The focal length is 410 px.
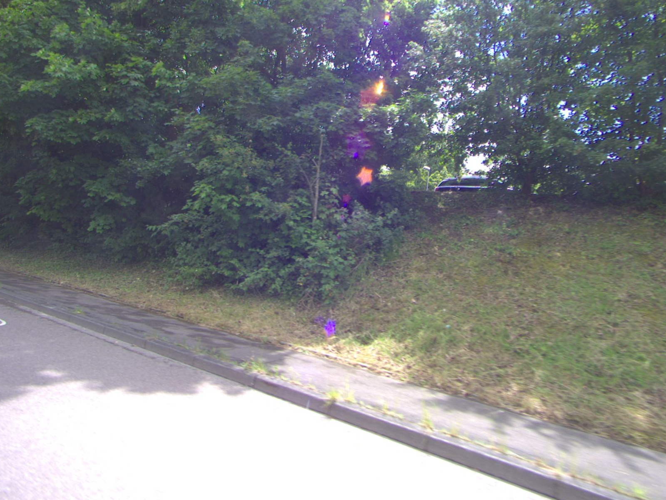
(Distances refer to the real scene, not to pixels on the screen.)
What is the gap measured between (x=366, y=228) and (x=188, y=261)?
418cm

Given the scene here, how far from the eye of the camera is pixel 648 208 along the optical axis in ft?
32.6

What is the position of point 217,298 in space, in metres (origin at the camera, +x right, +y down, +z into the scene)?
(-2.46, 0.99, 8.72)

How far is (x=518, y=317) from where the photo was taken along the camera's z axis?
22.4 ft

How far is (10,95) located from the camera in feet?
32.2

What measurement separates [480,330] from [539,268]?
2606mm

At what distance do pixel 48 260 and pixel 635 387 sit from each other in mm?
14828

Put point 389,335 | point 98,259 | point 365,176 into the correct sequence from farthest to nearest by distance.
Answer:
point 98,259 > point 365,176 > point 389,335

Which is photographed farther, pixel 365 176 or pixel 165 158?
pixel 365 176

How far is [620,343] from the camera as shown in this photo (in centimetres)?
585

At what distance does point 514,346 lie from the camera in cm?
602

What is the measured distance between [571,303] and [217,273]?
713 cm

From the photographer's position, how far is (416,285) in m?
8.24

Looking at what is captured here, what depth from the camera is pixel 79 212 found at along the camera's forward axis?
12.2 m

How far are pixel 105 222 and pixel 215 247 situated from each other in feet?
13.1

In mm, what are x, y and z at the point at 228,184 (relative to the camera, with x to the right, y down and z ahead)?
(-2181, -1309, 8605)

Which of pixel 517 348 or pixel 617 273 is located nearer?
pixel 517 348

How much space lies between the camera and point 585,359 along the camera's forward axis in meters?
5.61

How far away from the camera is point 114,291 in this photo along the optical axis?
9240 millimetres

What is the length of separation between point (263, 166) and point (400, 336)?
4566 millimetres

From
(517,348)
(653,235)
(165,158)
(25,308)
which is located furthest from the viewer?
(165,158)

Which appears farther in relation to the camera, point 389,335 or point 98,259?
point 98,259

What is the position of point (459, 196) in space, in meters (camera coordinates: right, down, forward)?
(3.97, -1.61, 12.91)
